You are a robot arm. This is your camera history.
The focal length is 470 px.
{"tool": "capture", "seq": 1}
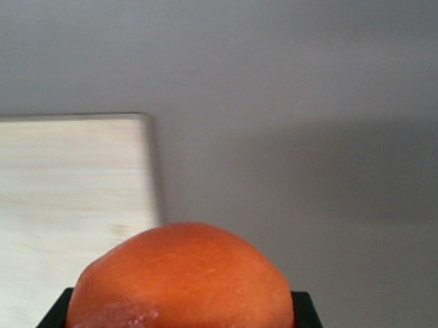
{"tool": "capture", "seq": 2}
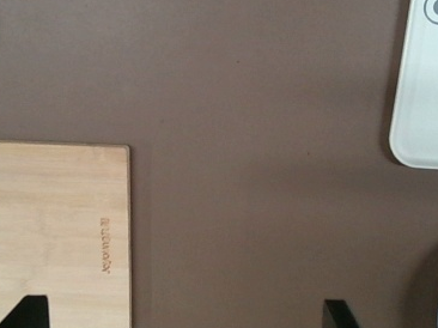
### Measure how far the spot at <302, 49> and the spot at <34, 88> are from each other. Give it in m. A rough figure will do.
My estimate is 0.30 meters.

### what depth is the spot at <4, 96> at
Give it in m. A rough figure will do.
Close to 0.51 meters.

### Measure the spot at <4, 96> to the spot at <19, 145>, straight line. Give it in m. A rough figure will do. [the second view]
Around 0.06 meters.

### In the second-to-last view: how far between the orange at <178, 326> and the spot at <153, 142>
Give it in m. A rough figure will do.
Straight line: 0.23 meters.

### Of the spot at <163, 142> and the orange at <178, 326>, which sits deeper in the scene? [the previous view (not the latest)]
The more distant is the spot at <163, 142>.

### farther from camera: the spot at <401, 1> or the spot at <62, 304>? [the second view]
The spot at <62, 304> is the more distant one.

